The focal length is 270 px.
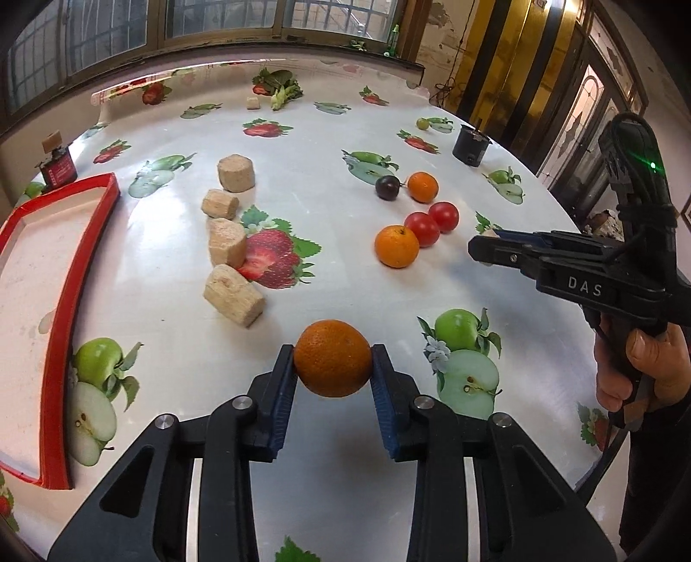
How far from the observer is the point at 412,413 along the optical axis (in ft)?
0.24

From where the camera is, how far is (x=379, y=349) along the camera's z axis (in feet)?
0.37

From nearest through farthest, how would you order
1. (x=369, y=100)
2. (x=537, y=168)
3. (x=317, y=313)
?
(x=317, y=313) < (x=369, y=100) < (x=537, y=168)

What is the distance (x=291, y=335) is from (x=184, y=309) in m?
0.08

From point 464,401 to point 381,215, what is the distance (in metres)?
0.18

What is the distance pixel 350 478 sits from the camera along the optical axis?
11.8 cm

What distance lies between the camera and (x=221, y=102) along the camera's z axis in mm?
430

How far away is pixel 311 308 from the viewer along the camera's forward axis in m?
0.18

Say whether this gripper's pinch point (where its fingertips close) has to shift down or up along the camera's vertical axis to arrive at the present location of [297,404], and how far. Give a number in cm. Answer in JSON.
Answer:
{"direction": "down", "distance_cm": 3.4}

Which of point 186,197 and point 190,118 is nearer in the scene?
point 186,197

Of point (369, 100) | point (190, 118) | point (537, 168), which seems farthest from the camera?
point (537, 168)

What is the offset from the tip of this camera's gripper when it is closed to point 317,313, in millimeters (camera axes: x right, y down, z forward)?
(-9, -15, 48)

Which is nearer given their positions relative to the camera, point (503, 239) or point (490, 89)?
point (503, 239)

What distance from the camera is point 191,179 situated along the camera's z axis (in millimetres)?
249

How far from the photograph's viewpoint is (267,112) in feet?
1.32

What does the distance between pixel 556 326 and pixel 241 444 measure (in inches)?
12.17

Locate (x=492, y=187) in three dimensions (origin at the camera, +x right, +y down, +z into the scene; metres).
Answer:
(0.272, -0.163, 0.372)

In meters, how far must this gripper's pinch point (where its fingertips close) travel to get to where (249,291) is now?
0.06

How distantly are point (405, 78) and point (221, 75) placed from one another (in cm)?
114.0

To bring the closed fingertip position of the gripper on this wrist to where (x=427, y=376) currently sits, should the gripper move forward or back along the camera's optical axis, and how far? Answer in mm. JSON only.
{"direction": "forward", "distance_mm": 32}

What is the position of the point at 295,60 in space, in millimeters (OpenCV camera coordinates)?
(-83, -512, 448)

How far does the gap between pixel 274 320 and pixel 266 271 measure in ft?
0.14

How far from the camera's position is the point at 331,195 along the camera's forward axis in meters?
0.26

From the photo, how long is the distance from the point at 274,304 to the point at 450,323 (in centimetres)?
13.3

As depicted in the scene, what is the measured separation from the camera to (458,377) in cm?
16.4

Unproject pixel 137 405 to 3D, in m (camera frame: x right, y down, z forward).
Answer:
(-0.118, 0.074, 0.117)

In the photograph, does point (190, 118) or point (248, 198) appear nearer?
point (248, 198)
